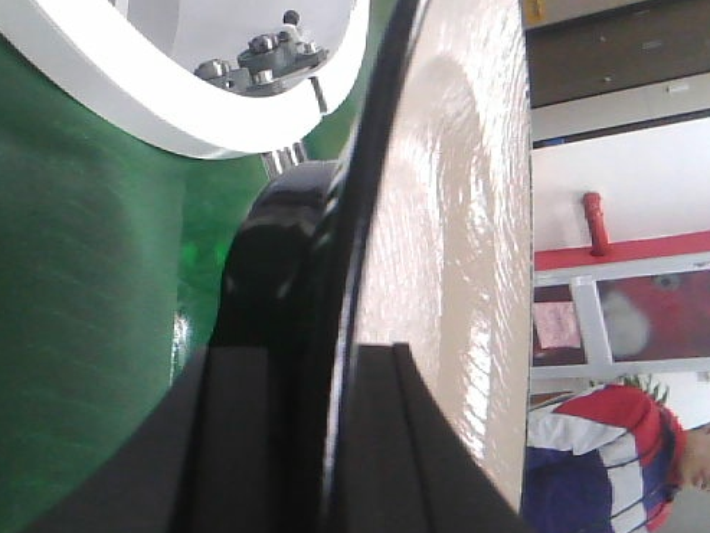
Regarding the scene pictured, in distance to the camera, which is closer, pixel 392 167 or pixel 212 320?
pixel 392 167

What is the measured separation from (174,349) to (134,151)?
5.08 inches

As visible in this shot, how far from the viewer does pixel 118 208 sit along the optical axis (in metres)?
0.421

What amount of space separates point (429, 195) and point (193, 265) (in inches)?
12.59

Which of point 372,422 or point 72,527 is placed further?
point 372,422

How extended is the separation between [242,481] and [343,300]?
0.026 metres

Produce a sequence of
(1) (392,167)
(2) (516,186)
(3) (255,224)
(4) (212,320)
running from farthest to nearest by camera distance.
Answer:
(4) (212,320) → (2) (516,186) → (1) (392,167) → (3) (255,224)

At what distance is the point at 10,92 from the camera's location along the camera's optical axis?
35.1 centimetres

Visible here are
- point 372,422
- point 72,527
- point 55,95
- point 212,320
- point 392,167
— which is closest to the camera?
point 72,527

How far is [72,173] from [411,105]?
0.273m

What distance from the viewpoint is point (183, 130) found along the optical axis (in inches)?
16.65

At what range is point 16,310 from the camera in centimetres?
34.2

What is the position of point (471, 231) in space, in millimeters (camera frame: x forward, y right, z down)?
(229, 37, -11)

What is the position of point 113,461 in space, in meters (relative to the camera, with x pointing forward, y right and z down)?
(0.083, -0.028, 0.023)

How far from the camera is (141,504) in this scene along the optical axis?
0.075m

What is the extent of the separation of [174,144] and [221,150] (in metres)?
0.037

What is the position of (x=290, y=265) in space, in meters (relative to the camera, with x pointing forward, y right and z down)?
(0.109, -0.010, 0.000)

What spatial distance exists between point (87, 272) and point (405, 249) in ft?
0.853

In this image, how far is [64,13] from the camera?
0.338 m

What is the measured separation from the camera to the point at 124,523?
0.072 m

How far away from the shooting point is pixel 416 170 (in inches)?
7.38

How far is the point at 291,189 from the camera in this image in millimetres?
136
